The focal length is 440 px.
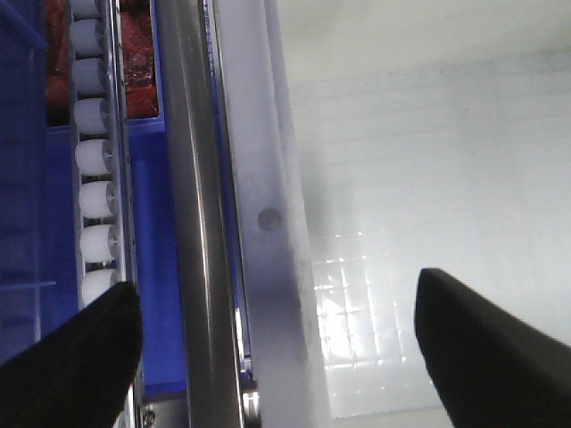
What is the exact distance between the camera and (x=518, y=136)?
355 mm

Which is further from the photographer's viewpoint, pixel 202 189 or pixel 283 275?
pixel 202 189

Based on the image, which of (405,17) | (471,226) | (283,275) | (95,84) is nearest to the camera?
(283,275)

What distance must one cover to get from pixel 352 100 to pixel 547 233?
0.592 ft

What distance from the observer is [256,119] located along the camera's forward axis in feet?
0.457

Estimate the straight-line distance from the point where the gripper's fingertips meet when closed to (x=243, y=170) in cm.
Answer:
4.3

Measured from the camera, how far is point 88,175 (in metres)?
0.378

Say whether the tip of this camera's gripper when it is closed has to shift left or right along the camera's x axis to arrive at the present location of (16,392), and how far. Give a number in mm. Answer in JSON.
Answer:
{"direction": "left", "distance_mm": 41}

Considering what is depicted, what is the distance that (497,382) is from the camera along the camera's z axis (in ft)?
0.270

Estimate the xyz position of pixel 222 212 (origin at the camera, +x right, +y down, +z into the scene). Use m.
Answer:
(-0.042, 0.013, 0.353)

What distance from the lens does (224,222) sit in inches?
13.85

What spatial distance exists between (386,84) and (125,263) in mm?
263

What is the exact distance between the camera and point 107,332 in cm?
9.9

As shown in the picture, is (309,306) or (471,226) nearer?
(309,306)

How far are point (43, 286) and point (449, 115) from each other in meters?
0.339

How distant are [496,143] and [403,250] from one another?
116mm

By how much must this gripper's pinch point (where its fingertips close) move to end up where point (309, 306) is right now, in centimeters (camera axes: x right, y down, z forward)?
(1.1, 0.5, 2.0)

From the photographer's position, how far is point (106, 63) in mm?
402

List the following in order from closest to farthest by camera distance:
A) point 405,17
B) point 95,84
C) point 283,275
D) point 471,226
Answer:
point 283,275 → point 405,17 → point 471,226 → point 95,84

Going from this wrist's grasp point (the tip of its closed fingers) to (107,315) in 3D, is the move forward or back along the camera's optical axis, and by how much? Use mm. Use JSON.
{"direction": "back", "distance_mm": 22}

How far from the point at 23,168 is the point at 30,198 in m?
0.023

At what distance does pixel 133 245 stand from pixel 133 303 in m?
0.292

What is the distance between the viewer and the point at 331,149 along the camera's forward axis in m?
0.358

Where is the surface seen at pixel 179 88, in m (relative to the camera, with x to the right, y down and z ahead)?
(-0.078, -0.088, 0.363)

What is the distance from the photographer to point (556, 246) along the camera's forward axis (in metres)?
0.336

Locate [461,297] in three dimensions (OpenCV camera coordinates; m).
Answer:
(0.042, 0.023, 0.099)

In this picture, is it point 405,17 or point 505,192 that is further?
point 505,192
